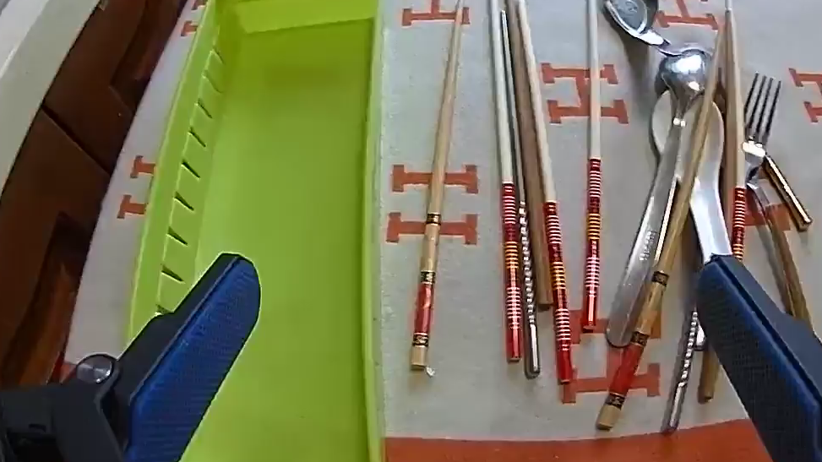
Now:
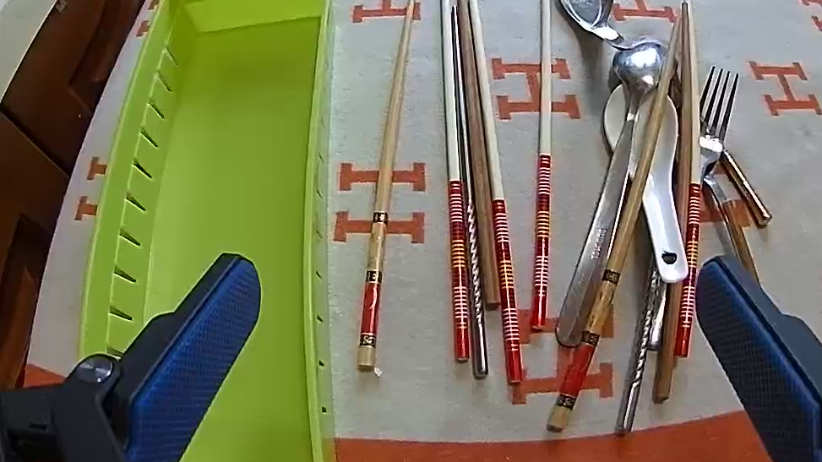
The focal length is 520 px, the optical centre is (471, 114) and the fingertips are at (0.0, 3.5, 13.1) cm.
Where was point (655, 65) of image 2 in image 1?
[700, 71]
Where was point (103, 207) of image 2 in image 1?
[152, 206]
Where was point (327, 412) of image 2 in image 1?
[380, 411]
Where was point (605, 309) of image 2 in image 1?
[654, 310]
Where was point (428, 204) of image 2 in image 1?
[481, 206]
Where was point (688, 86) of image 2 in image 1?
[732, 92]
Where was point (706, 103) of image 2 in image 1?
[749, 109]
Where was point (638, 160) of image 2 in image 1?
[685, 165]
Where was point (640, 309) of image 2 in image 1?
[687, 310]
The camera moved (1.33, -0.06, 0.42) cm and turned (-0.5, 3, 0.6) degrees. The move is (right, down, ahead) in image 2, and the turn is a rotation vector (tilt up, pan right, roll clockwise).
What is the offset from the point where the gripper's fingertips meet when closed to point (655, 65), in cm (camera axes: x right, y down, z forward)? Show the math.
Match in image 1: (700, 71)
Lens distortion: too large to triangulate
Depth: about 29.8 cm
Right of the camera: about 11.1 cm
Down from the camera: about -2.9 cm
Offset = (right, down, depth) - fingertips = (11.1, -2.9, 29.8) - (0.0, 3.5, 13.1) = (11.1, -6.4, 16.7) cm
Between the fingers? no
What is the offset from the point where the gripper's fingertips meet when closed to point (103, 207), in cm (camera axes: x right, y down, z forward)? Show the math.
Match in image 1: (152, 206)
Lens distortion: too large to triangulate
Depth: about 20.8 cm
Right of the camera: about -18.2 cm
Down from the camera: about 4.6 cm
Offset = (right, down, depth) - fingertips = (-18.2, 4.6, 20.8) - (0.0, 3.5, 13.1) = (-18.2, 1.1, 7.7) cm
Between the fingers? no
